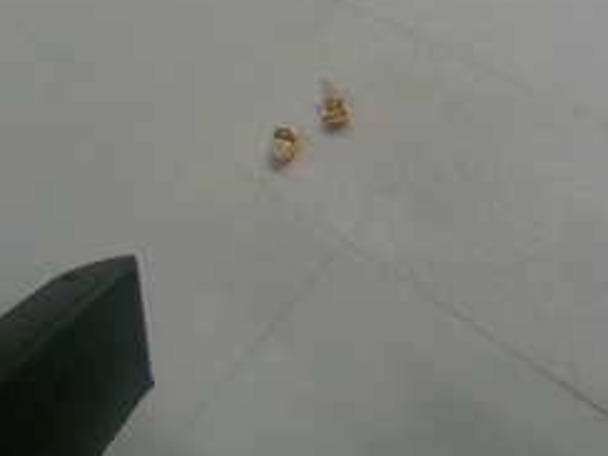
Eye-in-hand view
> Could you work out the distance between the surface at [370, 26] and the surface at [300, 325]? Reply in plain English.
Roughly 13.5 cm in a straight line.
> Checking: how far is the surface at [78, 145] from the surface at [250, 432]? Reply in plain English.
They're about 14.2 cm apart.
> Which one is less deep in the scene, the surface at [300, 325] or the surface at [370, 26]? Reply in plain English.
the surface at [300, 325]
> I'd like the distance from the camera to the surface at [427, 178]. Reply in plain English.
Roughly 19.4 cm from the viewpoint.
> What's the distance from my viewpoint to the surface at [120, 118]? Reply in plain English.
That's 23.9 cm.
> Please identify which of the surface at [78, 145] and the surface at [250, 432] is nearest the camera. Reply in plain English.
The surface at [250, 432], by the look of it.
